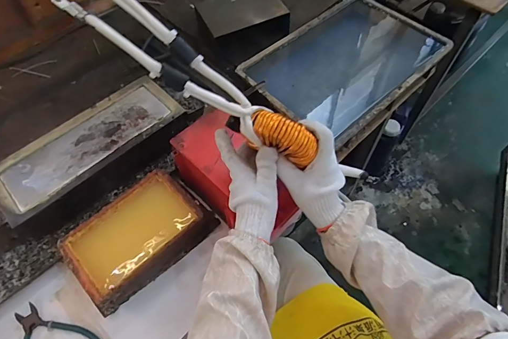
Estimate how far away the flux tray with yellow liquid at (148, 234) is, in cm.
56.5
